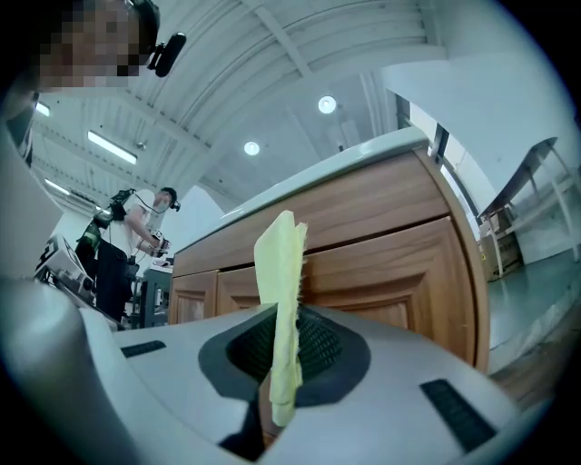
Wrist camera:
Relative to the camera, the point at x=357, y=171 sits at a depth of 12.1 cm.
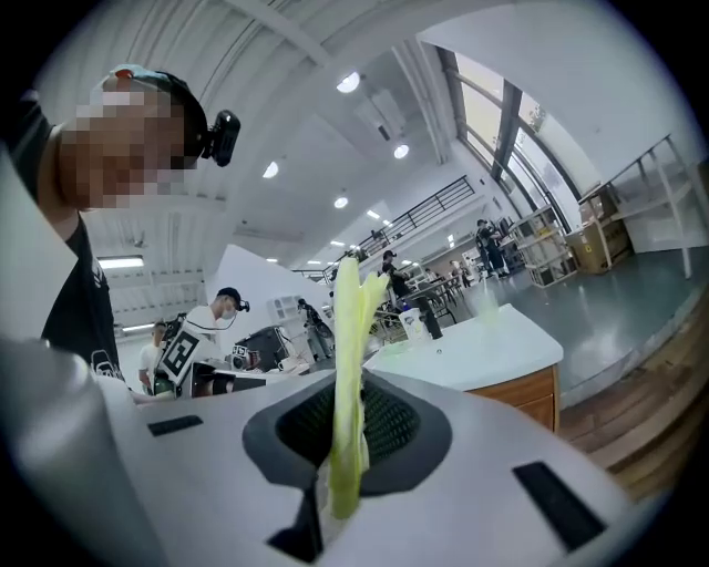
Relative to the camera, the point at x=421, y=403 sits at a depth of 6.3 cm.
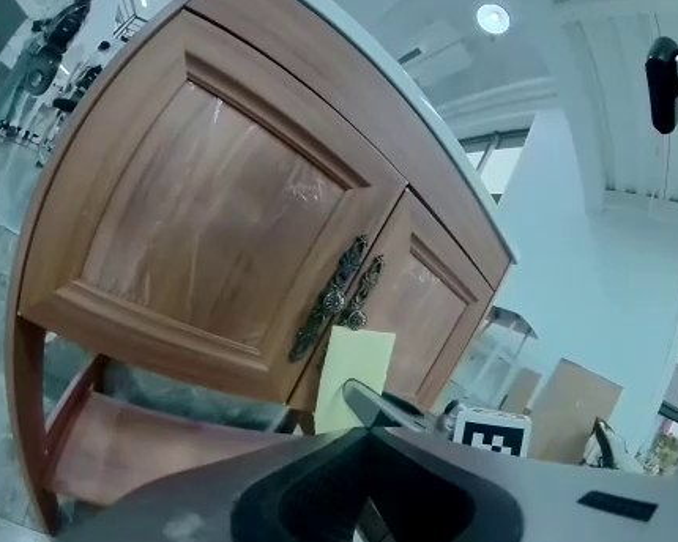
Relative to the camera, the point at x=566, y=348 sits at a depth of 148.4 cm.
